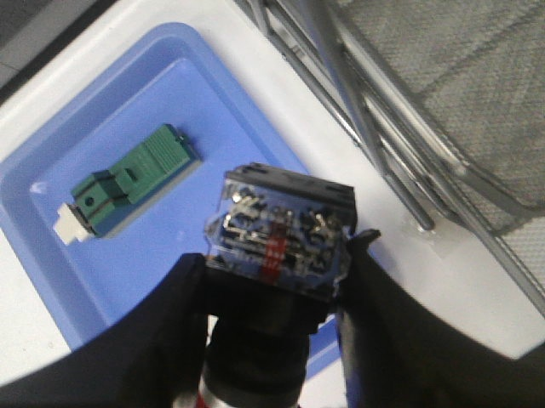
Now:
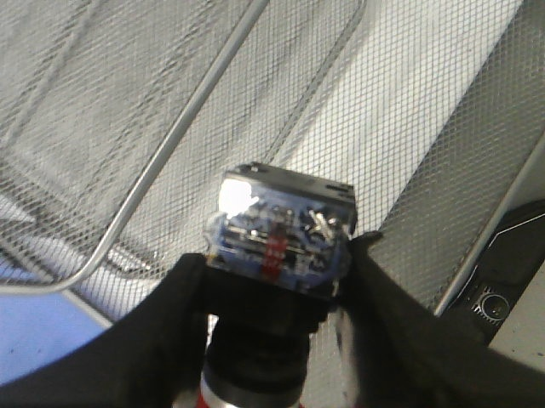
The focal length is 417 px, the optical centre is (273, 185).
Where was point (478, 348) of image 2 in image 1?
on the gripper
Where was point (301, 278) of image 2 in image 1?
moved
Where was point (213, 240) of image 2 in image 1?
moved
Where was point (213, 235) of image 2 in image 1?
moved
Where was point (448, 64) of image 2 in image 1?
out of view
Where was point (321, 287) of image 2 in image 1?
on the gripper
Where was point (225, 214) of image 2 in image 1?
moved
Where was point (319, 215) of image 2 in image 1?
moved
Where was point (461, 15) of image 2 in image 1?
out of view
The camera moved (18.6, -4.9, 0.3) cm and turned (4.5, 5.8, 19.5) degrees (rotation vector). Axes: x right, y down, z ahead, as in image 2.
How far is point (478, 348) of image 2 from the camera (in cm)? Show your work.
Same point in image 1: it moves with the camera, so can't triangulate
Depth by eye ≈ 6.9 cm
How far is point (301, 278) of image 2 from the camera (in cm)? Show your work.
Same point in image 1: it moved, so can't triangulate
Depth by eye ≈ 10.5 cm
